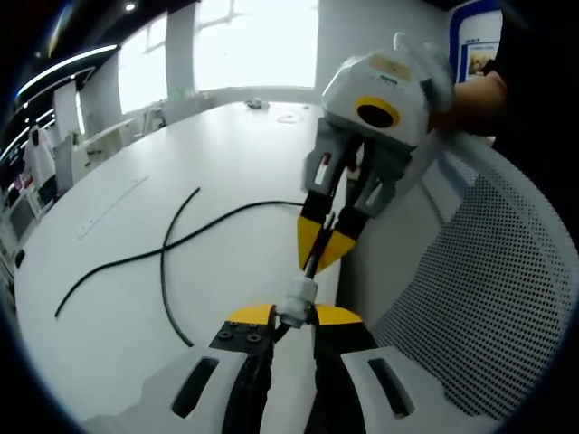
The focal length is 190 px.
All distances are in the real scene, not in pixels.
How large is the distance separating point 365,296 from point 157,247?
1.107 feet

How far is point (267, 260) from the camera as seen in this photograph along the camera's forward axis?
270 millimetres

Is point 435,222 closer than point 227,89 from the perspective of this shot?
Yes

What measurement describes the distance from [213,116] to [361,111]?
1.369 meters

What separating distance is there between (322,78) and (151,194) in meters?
2.111

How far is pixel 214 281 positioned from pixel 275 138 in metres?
0.607

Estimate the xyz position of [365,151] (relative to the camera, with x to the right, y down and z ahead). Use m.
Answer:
(0.063, -0.057, 0.147)

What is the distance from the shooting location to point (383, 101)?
0.083 metres

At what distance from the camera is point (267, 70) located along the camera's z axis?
177.6 cm

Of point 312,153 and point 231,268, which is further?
point 231,268

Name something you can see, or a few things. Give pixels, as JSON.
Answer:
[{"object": "white cable gland", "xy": [297, 297]}]

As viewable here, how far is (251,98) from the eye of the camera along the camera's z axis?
200.5cm

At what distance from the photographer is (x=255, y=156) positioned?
0.549m

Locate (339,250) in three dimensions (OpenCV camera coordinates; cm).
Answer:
(3.9, 2.7, 15.1)

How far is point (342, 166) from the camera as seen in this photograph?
0.496 ft

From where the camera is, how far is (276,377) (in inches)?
5.84

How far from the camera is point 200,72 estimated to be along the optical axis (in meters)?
1.841
